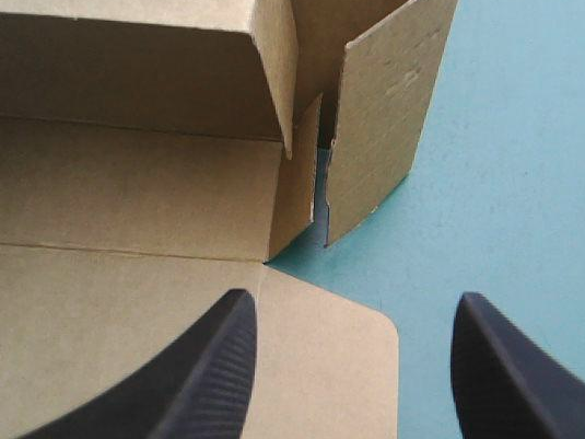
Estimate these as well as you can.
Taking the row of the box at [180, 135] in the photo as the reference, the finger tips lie below it.
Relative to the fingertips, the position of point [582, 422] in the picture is lower.
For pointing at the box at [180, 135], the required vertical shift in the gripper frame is down.
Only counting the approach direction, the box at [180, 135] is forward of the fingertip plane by 30 cm.
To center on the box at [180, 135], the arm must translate left.
